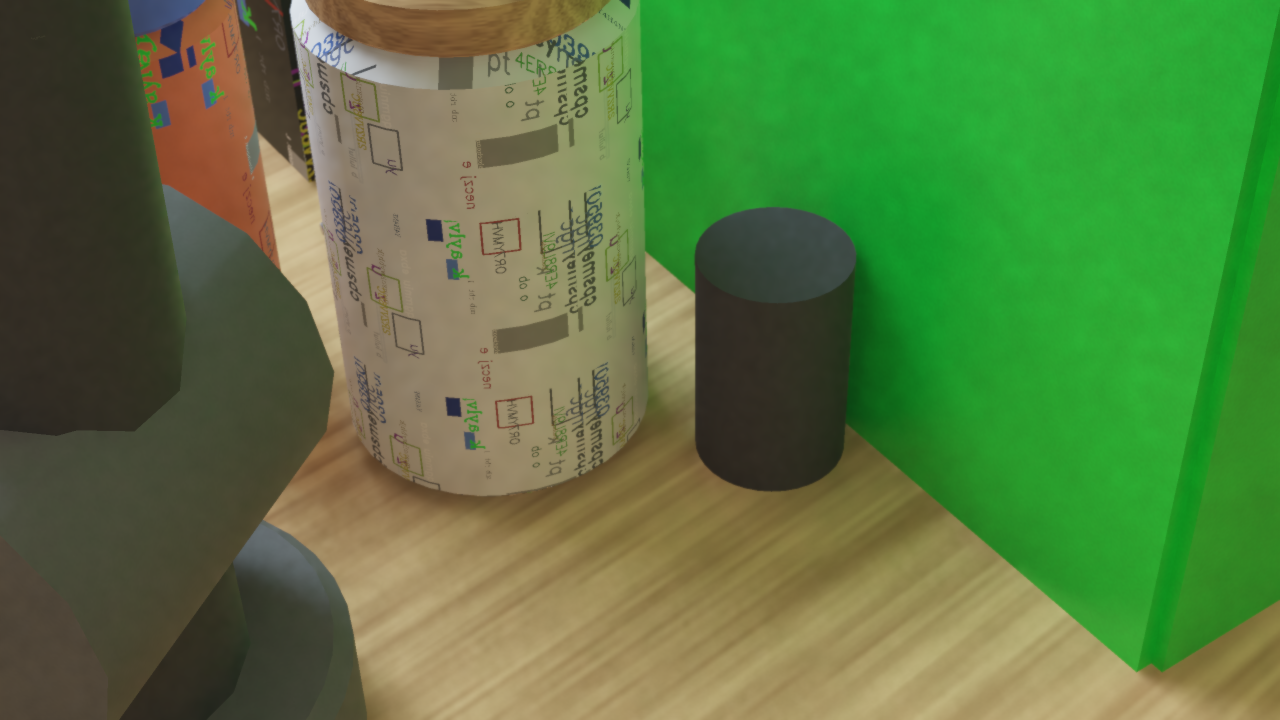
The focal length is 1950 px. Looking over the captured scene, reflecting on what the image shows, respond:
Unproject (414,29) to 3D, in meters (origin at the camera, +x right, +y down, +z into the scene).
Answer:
(-0.049, -0.072, 0.424)

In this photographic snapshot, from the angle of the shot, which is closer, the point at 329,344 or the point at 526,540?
the point at 526,540

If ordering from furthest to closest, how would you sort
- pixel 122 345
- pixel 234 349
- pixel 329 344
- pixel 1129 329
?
pixel 329 344
pixel 1129 329
pixel 234 349
pixel 122 345

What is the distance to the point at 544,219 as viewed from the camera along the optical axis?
1.497ft

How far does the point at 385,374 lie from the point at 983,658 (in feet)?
0.54

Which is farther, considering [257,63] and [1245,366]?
[257,63]

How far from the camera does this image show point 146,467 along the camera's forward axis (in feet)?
1.18

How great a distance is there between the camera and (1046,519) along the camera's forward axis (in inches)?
18.60

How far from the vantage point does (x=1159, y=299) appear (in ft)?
1.34

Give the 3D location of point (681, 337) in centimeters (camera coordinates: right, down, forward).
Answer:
(1.2, -0.7, 56.6)

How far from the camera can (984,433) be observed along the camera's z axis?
48.1 centimetres

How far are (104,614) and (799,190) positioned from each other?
0.23 m

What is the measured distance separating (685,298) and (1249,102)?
0.24 metres

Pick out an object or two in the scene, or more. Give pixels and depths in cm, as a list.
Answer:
- cylinder (772, 346): 48.4 cm

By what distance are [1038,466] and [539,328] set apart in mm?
125

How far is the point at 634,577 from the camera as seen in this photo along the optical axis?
0.49 metres

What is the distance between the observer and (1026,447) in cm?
46.8

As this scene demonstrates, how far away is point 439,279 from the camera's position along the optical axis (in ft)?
1.52
